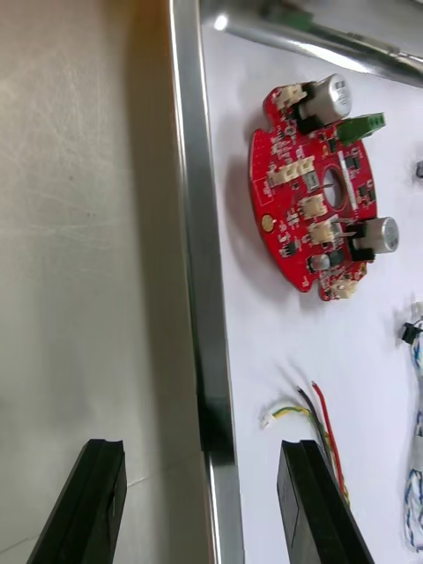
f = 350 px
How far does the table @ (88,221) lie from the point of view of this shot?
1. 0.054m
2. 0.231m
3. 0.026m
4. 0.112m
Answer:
4.
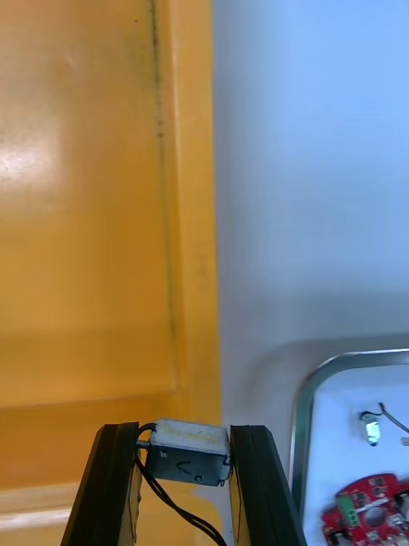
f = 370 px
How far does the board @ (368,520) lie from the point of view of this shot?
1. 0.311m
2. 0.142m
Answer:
1.
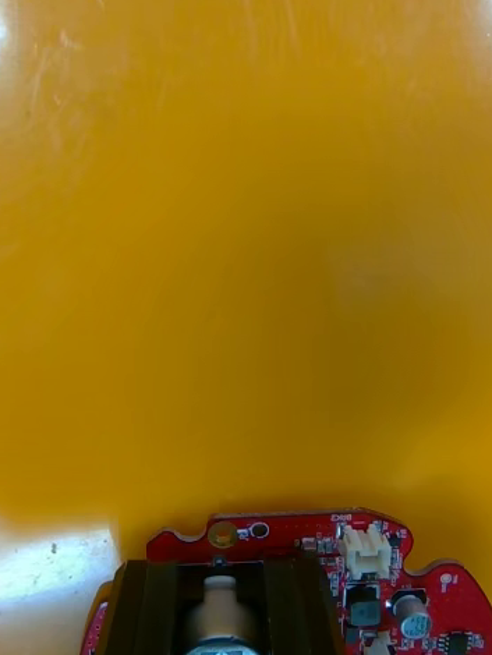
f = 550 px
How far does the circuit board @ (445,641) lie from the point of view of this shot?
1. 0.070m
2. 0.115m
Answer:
2.
